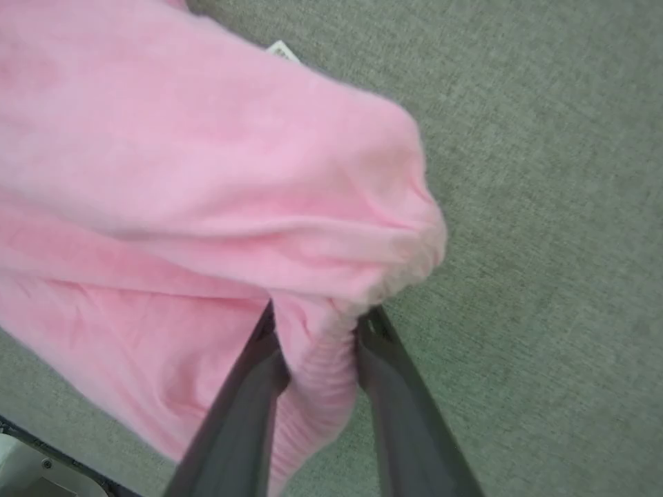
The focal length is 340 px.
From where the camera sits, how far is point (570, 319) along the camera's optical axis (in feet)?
0.395

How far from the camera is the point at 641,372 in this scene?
0.121 m

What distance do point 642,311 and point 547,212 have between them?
0.052 m

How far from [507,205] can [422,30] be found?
6.6cm

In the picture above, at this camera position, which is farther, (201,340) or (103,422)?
(103,422)

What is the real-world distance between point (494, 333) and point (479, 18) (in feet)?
0.360

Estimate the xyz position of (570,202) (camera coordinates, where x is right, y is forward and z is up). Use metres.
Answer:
(0.084, 0.120, 0.016)

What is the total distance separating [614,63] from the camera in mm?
122

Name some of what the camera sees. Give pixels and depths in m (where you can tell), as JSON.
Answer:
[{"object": "garment", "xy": [126, 173]}, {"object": "label", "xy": [284, 50], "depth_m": 0.119}]

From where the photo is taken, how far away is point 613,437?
121mm

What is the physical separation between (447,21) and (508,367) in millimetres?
124

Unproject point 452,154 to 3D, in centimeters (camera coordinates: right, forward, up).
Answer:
(4.2, 12.0, 3.3)

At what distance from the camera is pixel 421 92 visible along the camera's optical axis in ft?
0.393

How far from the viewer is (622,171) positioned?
121 millimetres

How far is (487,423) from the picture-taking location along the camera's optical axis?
0.122 meters

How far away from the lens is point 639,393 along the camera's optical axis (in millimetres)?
121

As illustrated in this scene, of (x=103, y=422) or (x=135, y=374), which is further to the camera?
(x=103, y=422)
